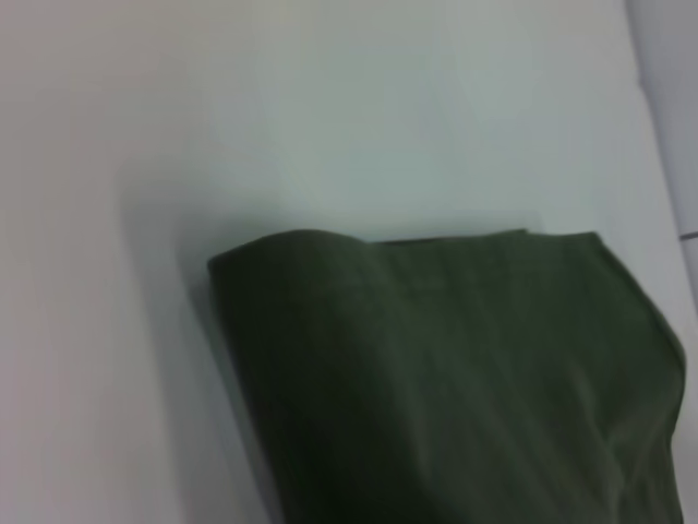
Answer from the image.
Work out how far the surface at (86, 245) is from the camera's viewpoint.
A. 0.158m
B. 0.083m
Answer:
A.
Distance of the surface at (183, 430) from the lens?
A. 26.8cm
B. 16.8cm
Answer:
B.
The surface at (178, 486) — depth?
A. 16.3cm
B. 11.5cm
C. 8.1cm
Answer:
A.
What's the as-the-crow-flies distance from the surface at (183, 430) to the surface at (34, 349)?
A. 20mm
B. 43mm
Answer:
B.
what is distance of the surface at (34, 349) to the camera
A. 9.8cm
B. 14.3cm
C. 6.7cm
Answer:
B.
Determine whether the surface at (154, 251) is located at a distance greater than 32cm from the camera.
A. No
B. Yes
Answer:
A.
